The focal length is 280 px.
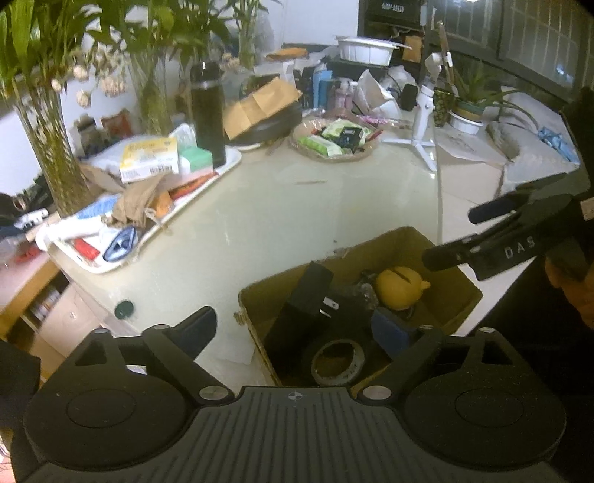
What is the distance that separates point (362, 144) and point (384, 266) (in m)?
0.416

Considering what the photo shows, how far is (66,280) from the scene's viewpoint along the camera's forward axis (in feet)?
1.886

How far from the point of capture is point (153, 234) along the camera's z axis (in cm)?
43.0

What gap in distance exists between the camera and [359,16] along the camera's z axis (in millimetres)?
1063

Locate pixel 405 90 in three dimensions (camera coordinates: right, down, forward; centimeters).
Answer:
(48.8, -69.2, 100.2)

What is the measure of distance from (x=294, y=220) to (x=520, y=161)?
1.366 meters

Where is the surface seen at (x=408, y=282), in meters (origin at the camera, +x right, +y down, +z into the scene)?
(0.125, 0.038, 0.283)

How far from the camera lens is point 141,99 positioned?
0.475 metres

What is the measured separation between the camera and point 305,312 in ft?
0.677

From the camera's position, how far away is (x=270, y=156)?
0.634 metres

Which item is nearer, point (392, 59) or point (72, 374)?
point (72, 374)

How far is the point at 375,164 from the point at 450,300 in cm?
42.5

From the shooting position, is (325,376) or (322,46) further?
(322,46)

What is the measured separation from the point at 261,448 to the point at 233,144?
0.695 m

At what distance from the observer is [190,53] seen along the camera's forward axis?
1.948ft

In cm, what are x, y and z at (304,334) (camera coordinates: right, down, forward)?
(0.9, 7.0, 21.6)

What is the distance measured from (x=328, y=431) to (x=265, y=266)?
343 mm

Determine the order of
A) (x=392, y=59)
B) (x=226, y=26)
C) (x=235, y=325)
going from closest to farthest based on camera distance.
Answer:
(x=235, y=325)
(x=226, y=26)
(x=392, y=59)

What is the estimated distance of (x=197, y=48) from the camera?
575 mm

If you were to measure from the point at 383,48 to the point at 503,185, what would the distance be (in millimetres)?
933

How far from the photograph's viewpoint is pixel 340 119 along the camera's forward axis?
0.739m

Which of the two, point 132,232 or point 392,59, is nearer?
point 132,232

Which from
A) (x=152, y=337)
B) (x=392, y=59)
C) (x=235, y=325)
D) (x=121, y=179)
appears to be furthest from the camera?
(x=392, y=59)
